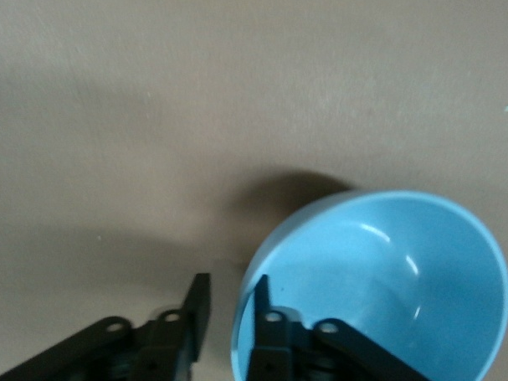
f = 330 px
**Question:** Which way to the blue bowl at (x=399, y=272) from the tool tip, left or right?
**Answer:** Looks like right.

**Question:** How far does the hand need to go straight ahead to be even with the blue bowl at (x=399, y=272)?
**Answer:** Roughly 2.4 cm ahead of the tips.

